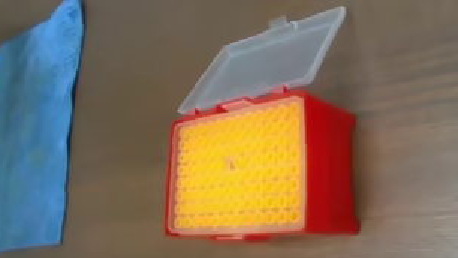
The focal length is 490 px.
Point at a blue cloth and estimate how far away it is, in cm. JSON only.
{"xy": [15, 168], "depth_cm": 63.6}
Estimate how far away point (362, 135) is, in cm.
32.8
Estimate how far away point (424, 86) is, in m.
0.308
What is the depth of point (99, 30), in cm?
57.6
